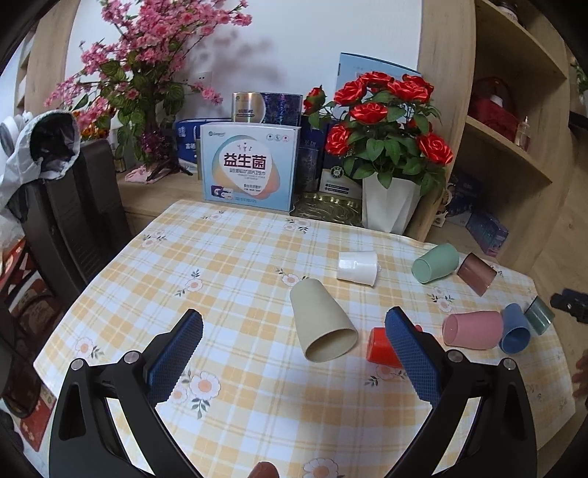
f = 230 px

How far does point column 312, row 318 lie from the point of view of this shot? It's about 262 mm away.
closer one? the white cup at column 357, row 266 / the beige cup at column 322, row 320 The beige cup is the nearer one.
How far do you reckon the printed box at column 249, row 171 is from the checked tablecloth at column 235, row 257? Around 281 mm, point to point.
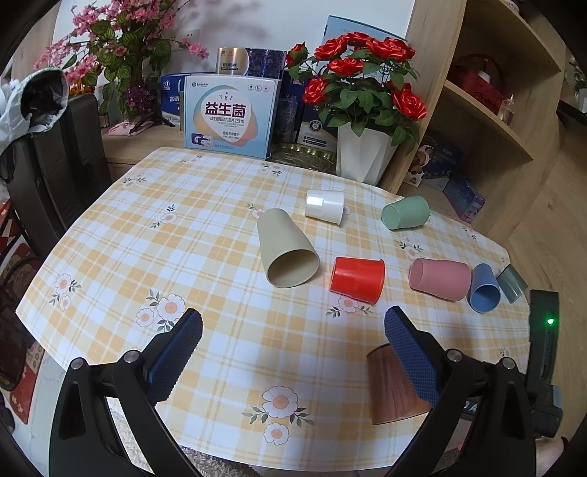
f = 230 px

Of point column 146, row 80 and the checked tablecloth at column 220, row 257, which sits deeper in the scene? The farther one is point column 146, row 80.
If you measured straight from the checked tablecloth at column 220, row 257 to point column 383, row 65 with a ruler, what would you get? Estimated: 472 mm.
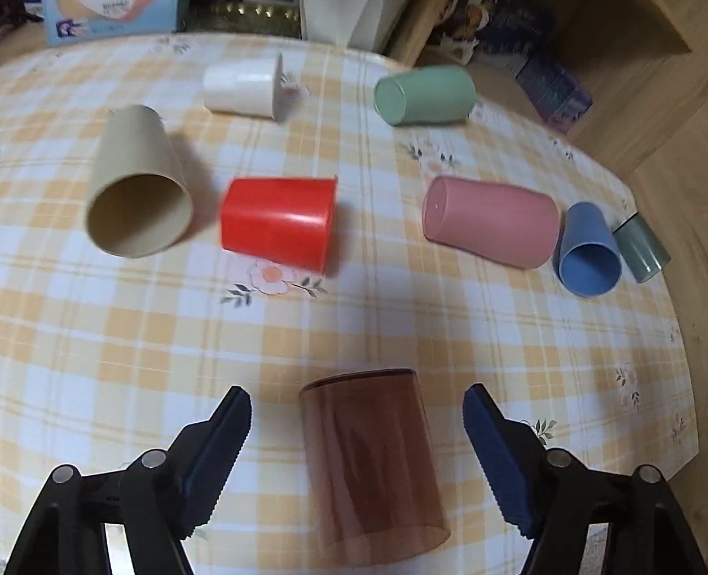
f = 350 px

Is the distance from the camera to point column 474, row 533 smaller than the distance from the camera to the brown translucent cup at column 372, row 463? No.
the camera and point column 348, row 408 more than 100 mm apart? Yes.
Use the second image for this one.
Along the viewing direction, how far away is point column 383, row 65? Its depth is about 315 mm.
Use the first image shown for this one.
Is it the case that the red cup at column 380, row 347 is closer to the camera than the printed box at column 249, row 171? Yes.
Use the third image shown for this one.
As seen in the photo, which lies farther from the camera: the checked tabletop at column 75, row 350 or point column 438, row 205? Point column 438, row 205 is the more distant one.
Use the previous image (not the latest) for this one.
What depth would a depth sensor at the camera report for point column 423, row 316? Roughly 312 mm.
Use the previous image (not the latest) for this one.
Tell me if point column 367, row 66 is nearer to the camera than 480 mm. Yes.
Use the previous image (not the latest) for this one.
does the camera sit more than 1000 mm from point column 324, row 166 No.
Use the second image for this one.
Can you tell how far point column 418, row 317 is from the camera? 310 mm from the camera.
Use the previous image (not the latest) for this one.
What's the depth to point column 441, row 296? The depth is 326 mm.
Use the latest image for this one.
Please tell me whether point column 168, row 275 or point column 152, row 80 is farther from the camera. Point column 152, row 80 is more distant.
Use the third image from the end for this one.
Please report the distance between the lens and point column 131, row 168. 877 mm.
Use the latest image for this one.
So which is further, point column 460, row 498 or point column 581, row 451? Point column 581, row 451 is farther.
